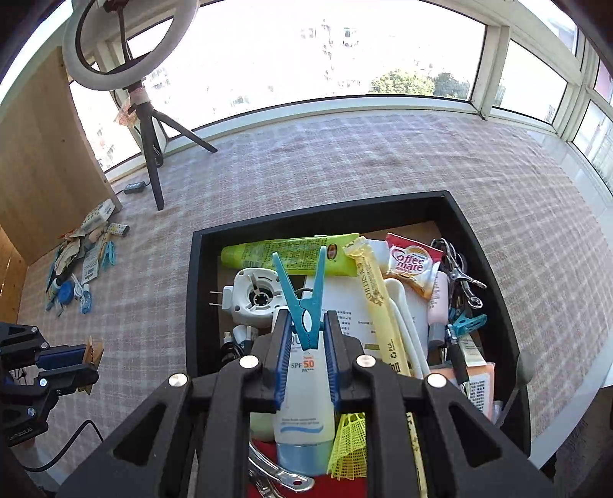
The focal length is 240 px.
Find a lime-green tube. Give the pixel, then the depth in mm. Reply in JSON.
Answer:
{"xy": [261, 255], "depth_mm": 246}

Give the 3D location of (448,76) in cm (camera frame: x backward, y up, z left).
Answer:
(-40.5, 47.5, -37.4)

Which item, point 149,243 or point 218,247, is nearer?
point 218,247

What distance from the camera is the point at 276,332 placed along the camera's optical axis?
0.097 metres

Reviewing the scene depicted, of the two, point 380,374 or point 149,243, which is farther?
point 149,243

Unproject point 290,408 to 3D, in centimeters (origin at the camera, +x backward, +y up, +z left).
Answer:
(-14.1, -10.8, 1.2)

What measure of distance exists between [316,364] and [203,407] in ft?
0.357

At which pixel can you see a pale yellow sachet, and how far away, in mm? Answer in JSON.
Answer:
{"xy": [377, 291], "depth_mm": 183}

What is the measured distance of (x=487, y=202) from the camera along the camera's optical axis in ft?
0.987

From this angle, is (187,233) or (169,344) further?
(187,233)

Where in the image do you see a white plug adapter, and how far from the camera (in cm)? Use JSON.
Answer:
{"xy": [253, 295], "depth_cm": 21.2}

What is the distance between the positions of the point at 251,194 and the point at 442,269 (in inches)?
10.89

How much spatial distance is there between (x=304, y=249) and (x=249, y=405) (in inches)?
6.98

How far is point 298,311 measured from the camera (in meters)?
0.116

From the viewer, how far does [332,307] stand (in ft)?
0.671

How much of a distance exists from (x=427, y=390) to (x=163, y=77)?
58.3cm

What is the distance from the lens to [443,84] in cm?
42.6

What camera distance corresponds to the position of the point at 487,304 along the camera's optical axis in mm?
192

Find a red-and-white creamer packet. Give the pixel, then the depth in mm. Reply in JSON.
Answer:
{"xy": [412, 262], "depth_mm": 214}

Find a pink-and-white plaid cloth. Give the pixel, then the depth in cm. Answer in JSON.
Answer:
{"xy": [345, 161], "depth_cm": 36.0}

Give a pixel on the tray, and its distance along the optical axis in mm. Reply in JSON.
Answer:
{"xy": [194, 291], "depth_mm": 214}

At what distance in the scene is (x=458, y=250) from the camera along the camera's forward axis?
239mm

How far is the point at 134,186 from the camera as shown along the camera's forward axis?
377 mm
